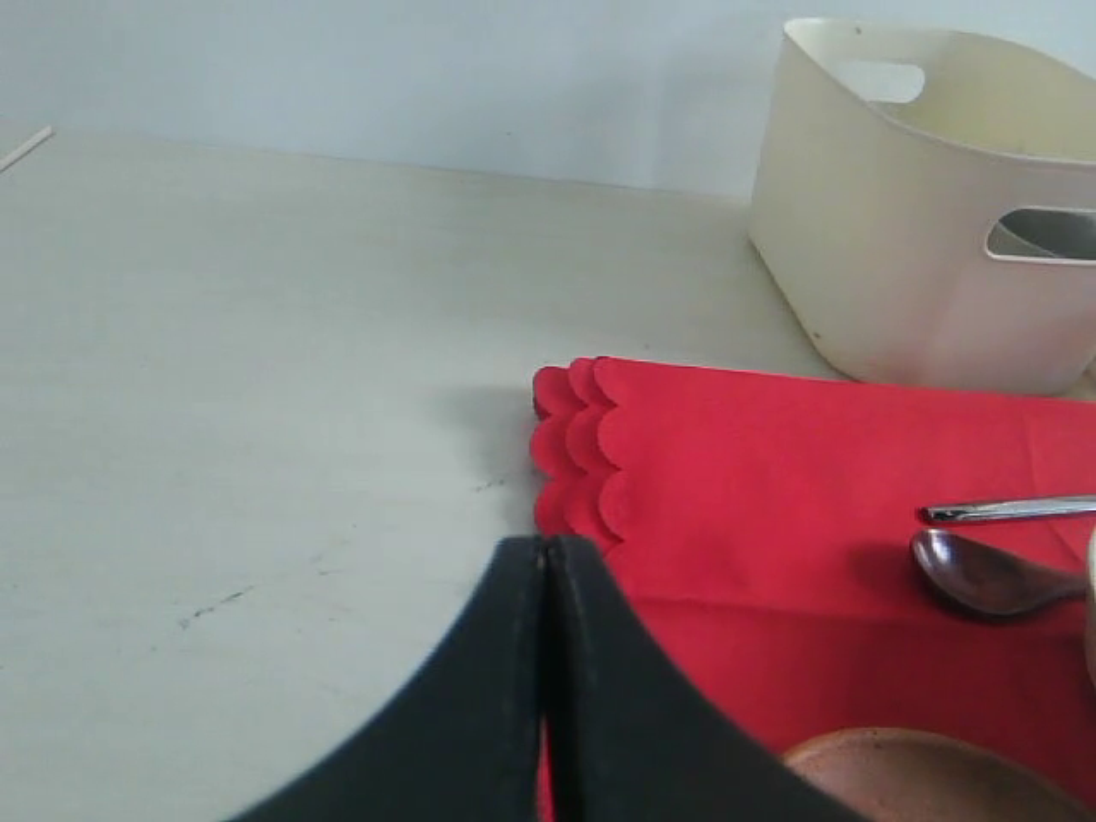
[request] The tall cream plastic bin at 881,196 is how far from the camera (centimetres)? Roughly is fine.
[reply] It's about 42 cm away.
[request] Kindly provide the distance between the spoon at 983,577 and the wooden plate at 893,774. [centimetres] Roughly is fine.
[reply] About 11 cm, straight-line.
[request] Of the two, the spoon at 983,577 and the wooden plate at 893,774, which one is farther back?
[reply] I'd go with the spoon.
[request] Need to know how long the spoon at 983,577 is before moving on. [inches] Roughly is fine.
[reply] About 2 in.
